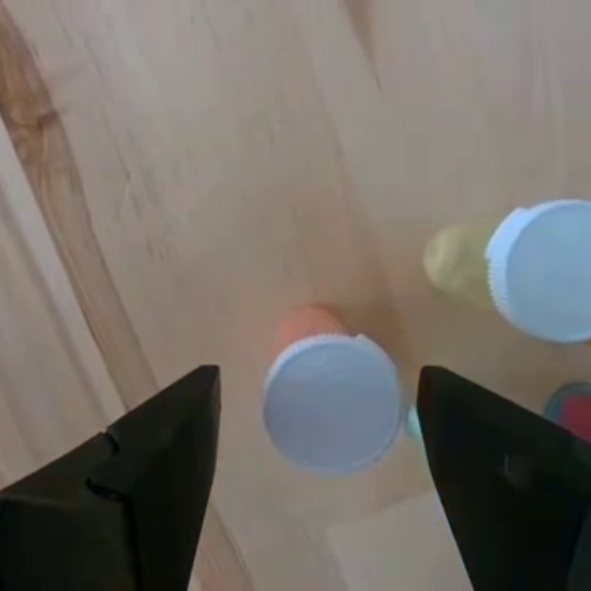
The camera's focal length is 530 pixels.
The estimated width of the pale round cap located at x=334, y=393 is 2.5 cm.
